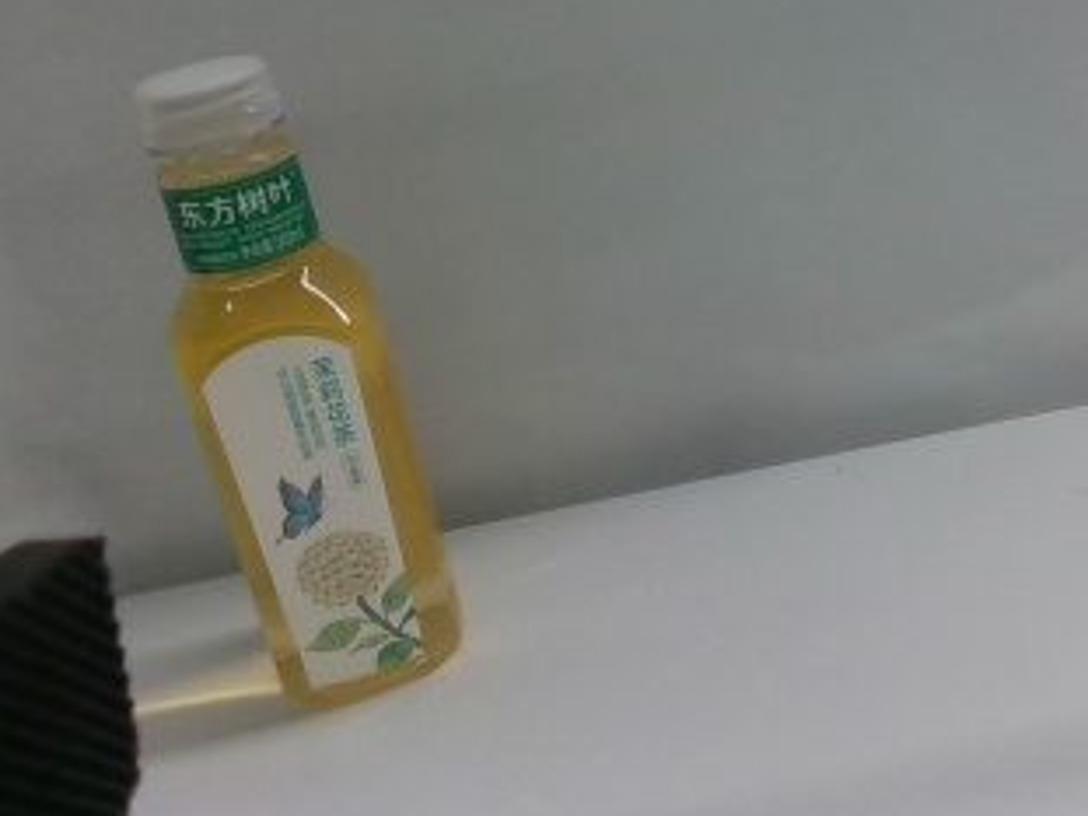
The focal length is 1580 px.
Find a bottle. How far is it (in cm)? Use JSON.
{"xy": [278, 327], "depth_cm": 48.4}
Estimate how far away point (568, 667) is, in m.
0.528
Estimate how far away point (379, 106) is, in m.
0.588
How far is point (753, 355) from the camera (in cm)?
63.6
